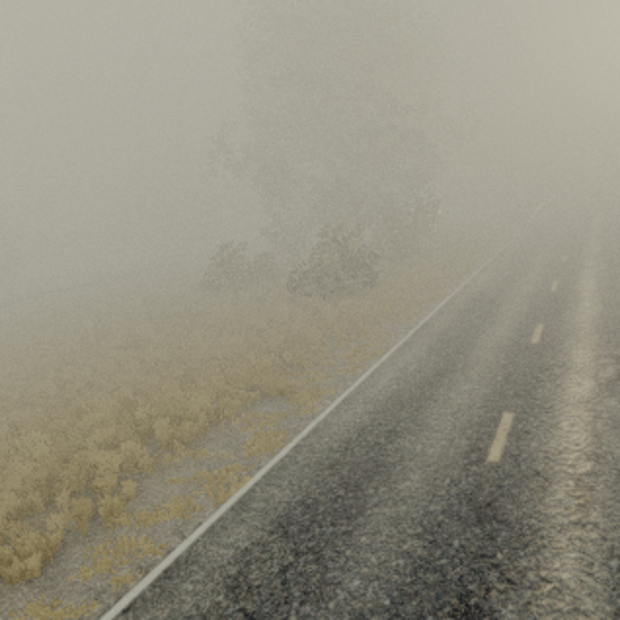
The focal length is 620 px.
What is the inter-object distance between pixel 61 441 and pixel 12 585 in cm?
501

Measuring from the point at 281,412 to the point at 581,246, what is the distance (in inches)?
992

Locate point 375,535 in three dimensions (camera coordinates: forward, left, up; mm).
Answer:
(8032, -810, -2937)

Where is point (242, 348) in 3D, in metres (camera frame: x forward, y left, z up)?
(21.09, 2.38, -1.35)

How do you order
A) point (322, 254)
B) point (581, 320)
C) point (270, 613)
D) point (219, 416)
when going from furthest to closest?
point (322, 254)
point (581, 320)
point (219, 416)
point (270, 613)

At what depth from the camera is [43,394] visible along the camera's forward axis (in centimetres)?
1780

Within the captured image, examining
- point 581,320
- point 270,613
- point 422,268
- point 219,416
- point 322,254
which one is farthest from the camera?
point 422,268

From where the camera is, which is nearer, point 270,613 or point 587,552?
point 270,613

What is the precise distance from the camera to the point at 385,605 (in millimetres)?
6574

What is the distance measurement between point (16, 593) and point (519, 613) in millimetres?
6296

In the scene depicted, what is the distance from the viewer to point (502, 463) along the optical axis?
9.83 metres

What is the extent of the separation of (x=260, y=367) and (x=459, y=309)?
8.40 metres

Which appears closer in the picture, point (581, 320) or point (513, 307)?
point (581, 320)

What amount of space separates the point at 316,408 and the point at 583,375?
5.47m

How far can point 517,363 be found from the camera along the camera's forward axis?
1503 cm

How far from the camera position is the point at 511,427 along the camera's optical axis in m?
11.2

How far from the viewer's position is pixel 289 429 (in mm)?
13019

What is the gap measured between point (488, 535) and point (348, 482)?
8.16 ft

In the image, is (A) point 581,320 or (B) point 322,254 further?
(B) point 322,254
